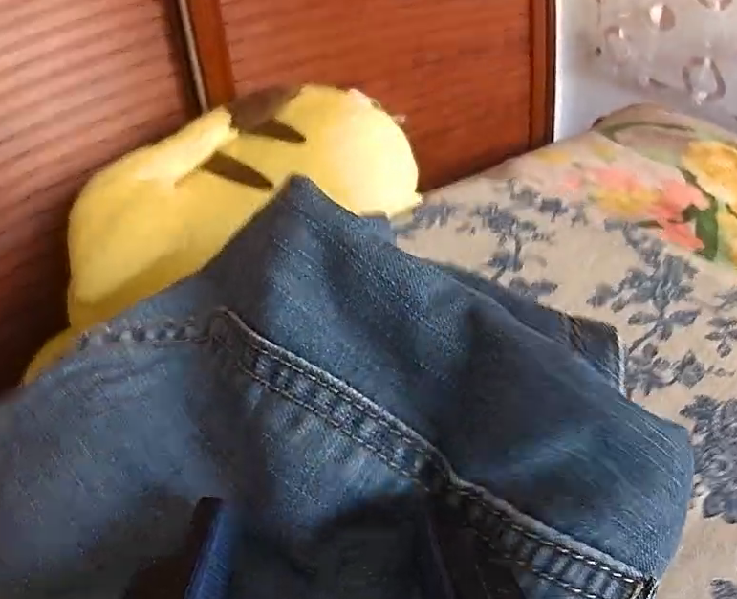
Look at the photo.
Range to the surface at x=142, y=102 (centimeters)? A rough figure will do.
64 centimeters.
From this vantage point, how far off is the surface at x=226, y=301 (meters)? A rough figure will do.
0.15 meters.
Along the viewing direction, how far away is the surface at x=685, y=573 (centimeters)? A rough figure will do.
15 centimeters.
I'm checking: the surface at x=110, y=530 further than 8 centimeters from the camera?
Yep.
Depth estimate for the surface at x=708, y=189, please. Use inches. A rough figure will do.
35 inches.
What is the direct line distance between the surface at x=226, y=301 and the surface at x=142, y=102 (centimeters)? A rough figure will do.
59 centimeters.
